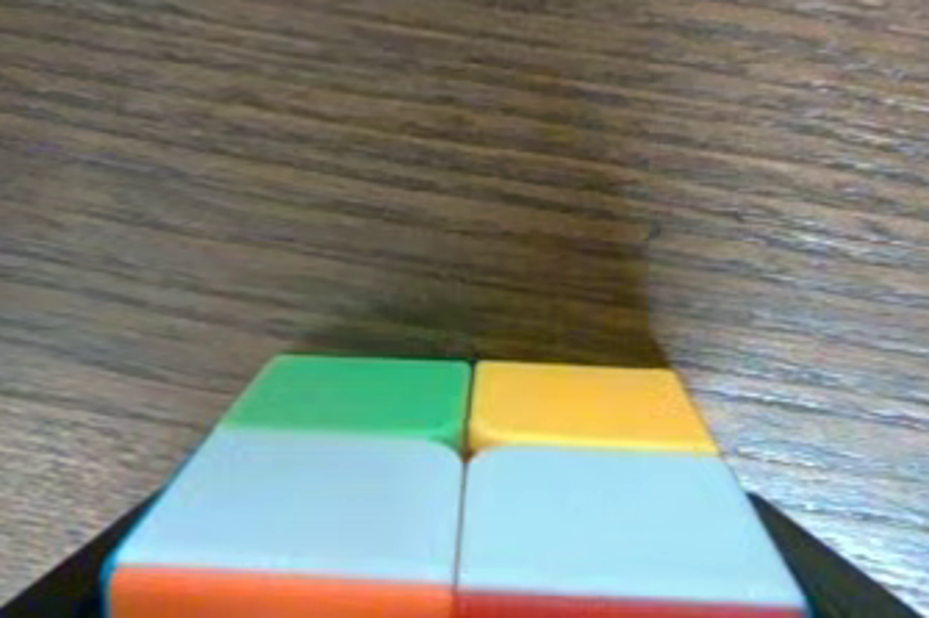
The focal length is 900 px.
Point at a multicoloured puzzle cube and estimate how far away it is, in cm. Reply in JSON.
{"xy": [436, 536], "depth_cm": 7.0}
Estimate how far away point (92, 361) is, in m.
0.113
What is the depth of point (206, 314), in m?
0.112
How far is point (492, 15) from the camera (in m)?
0.105
